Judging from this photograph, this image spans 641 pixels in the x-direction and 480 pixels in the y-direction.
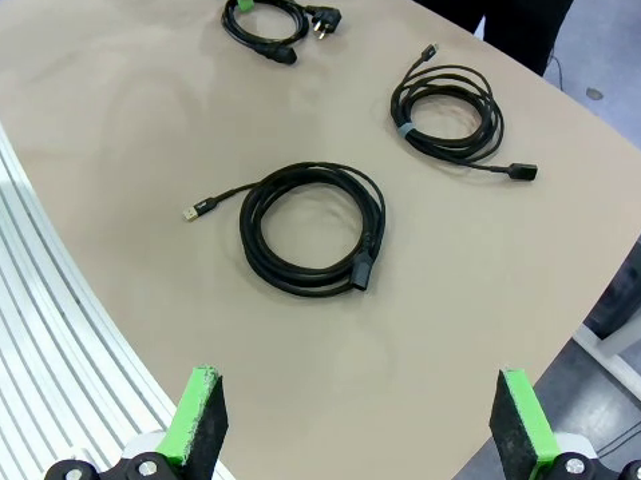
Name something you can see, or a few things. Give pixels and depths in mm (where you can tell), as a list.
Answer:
- beige tabletop (117,151): 555 mm
- chunky-plugged black cable coil (273,26)
- thinner black cable coil (446,111)
- large black cable coil (312,225)

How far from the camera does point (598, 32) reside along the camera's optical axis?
6.606 feet

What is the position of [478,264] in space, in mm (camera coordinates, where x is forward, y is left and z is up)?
(459, -155, -23)

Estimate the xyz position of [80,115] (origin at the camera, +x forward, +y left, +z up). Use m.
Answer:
(0.594, 0.328, 0.171)

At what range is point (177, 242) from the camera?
1.603 feet

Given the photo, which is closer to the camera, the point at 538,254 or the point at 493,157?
the point at 538,254

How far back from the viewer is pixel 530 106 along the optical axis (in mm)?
561

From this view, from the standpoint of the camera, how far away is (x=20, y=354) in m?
0.586

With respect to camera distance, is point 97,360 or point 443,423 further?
point 97,360

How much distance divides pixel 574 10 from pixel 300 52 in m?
2.238

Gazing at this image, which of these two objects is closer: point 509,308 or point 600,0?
point 509,308

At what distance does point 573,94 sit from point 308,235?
70.26 inches

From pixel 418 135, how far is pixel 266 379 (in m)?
0.301

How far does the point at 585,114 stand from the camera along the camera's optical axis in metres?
0.555

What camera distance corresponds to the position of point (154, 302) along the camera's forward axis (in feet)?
1.500

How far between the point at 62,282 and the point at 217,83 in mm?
359

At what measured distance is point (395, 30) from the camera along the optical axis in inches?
25.17

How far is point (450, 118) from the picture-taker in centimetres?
55.4
